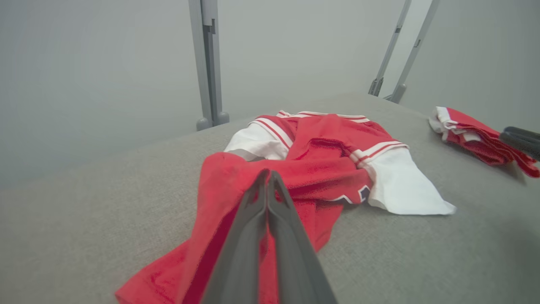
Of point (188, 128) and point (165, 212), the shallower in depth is point (165, 212).
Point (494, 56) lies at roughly 769 millimetres from the camera.
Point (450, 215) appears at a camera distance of 245 millimetres.
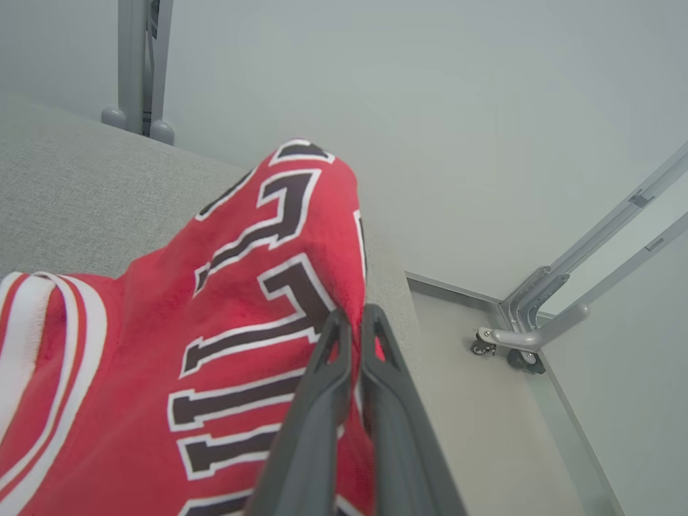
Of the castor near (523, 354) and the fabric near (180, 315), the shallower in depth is the fabric.
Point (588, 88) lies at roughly 629 millimetres from the camera.
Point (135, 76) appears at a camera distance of 595 millimetres.
